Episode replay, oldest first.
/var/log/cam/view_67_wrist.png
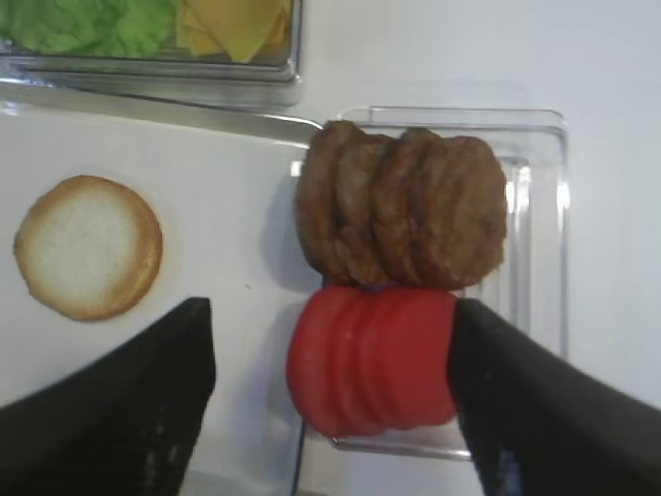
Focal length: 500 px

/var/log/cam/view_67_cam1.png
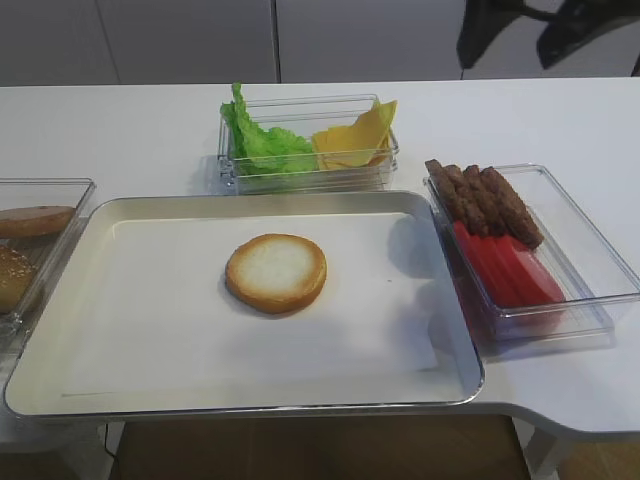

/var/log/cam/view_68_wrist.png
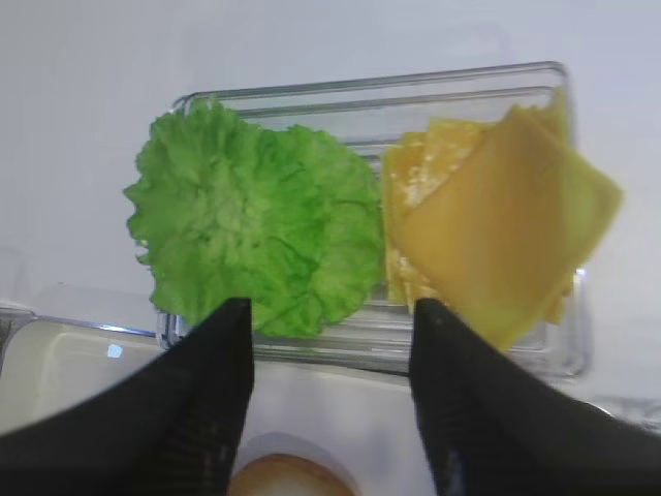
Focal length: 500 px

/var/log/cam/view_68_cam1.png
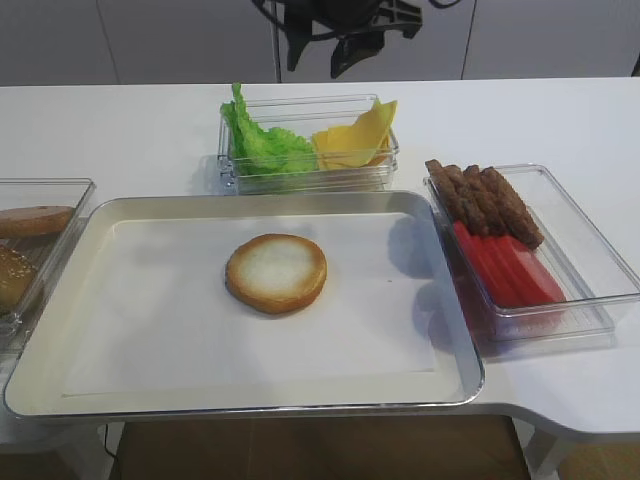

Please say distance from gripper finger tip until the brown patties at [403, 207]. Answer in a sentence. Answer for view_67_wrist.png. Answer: From the end effector fingertips to the brown patties at [403, 207] it is 6.3 inches.
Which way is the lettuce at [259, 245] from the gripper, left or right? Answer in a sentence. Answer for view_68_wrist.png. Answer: To line up with the lettuce at [259, 245], the gripper must shift left.
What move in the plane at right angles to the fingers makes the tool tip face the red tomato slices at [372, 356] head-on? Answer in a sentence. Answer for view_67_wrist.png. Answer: To line the gripper up with the red tomato slices at [372, 356], it should move 0.9 inches right and 3.8 inches down.
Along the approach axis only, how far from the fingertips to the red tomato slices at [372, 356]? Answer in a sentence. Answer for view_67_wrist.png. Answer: The remaining forward travel before the fingers are even with the red tomato slices at [372, 356] is 5.0 inches.
